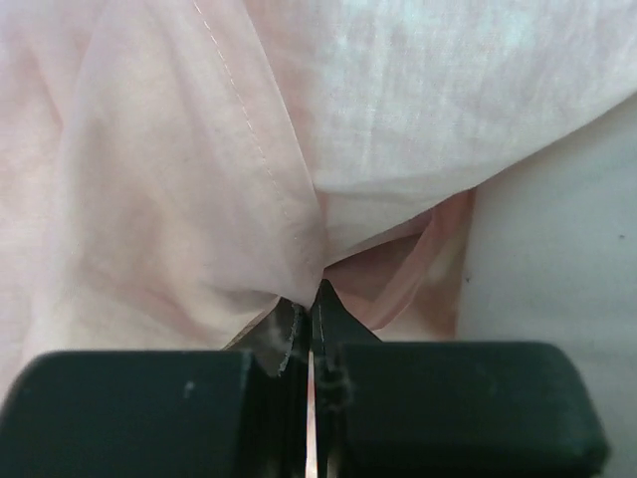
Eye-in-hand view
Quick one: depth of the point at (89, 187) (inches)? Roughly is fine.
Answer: 5 in
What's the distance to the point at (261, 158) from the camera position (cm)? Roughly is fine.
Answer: 11 cm
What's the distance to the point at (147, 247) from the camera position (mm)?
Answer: 137 mm
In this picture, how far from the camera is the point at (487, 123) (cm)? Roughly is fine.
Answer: 11 cm
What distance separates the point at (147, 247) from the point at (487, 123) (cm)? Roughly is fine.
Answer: 12 cm
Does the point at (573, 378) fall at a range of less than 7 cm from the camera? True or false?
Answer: True
